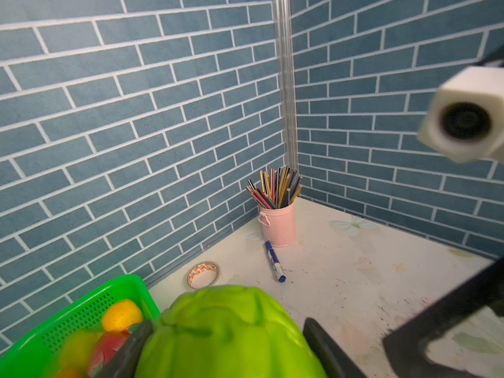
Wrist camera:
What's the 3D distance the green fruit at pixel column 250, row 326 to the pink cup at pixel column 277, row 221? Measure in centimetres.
About 48.6 centimetres.
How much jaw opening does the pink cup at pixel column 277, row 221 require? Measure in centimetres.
About 8.4 centimetres.
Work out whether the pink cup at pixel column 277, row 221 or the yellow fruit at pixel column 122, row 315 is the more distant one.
The pink cup.
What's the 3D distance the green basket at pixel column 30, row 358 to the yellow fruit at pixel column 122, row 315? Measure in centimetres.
About 17.2 centimetres.
